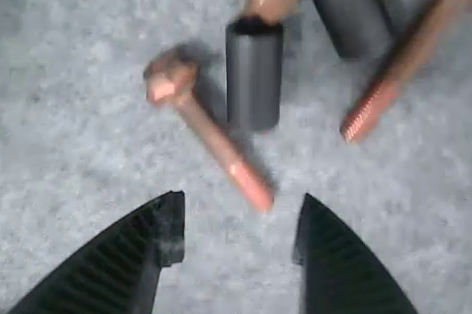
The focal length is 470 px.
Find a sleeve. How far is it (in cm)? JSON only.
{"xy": [254, 75], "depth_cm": 14.5}
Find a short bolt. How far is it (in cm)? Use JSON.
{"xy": [207, 129], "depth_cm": 16.3}
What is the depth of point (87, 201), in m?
0.198
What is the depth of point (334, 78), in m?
0.161
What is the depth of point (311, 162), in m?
0.182
